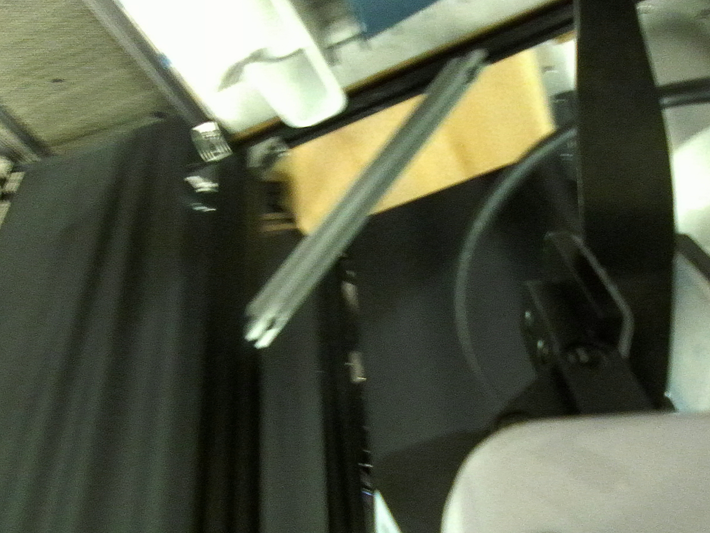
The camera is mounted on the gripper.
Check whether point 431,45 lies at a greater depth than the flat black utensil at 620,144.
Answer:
Yes
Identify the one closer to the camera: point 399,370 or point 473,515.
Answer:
Point 473,515
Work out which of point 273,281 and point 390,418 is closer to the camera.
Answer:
Point 273,281
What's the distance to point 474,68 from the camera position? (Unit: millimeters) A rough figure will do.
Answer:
507 millimeters
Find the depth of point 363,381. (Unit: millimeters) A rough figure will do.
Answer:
864 millimeters
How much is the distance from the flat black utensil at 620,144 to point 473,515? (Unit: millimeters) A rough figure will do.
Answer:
93 millimeters
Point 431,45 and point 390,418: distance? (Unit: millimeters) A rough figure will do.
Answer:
487 millimeters
